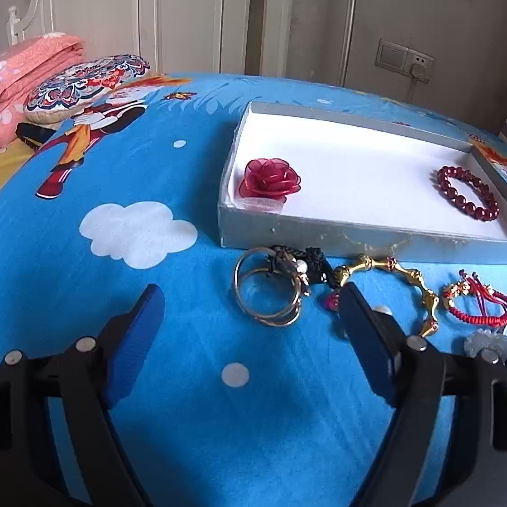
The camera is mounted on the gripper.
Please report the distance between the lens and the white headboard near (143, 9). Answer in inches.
~27.8 inches.
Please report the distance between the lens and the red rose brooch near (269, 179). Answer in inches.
~7.4 inches.
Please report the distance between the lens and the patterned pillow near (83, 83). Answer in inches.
~20.1 inches.
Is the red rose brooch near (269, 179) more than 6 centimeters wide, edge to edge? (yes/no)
No.
